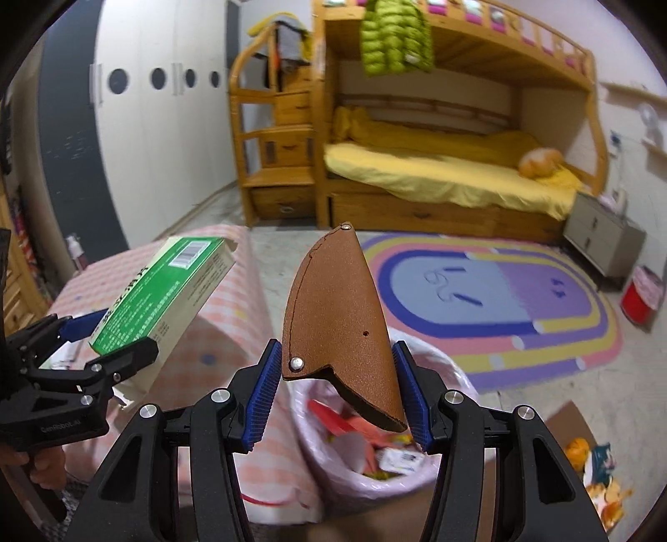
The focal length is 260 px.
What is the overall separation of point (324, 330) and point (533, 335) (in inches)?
37.36

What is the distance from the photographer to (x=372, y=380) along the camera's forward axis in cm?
9.7

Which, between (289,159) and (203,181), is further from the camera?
(203,181)

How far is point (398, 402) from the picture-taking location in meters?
0.092

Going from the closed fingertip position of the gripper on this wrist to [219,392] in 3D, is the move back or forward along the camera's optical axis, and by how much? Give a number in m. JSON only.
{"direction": "back", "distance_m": 0.055}

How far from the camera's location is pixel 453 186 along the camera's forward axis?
1.113m

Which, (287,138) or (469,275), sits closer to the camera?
(469,275)

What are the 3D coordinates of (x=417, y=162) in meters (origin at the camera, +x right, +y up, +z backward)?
(0.425, 0.644, -1.213)

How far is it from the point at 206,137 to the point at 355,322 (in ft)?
7.286

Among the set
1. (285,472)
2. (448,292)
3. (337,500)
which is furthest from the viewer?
(448,292)

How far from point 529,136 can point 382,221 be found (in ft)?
6.520

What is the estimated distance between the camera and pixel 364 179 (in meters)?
1.148

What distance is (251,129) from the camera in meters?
2.267

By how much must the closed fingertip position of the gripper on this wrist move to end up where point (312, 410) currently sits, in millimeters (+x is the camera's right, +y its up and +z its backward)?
(-35, -142, -202)

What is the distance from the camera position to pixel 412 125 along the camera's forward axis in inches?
82.74

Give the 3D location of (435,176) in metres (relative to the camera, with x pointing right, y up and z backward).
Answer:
(0.478, 0.525, -1.114)

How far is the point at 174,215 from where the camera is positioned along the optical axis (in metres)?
1.471

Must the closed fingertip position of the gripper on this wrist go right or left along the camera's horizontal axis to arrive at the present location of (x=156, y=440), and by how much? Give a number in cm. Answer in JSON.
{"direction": "left", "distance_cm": 5.4}

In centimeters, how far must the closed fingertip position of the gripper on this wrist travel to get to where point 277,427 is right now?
15.0

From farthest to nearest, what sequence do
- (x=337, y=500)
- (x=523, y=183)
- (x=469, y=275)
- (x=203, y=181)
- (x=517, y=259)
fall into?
1. (x=203, y=181)
2. (x=523, y=183)
3. (x=517, y=259)
4. (x=469, y=275)
5. (x=337, y=500)

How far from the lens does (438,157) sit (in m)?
1.496

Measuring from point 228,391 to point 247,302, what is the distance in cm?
27.9

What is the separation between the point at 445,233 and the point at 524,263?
0.473m

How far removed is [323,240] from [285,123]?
189.9cm

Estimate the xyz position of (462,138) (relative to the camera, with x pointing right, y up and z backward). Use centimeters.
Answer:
(115.4, 134.3, -189.6)

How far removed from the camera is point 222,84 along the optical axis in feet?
5.365
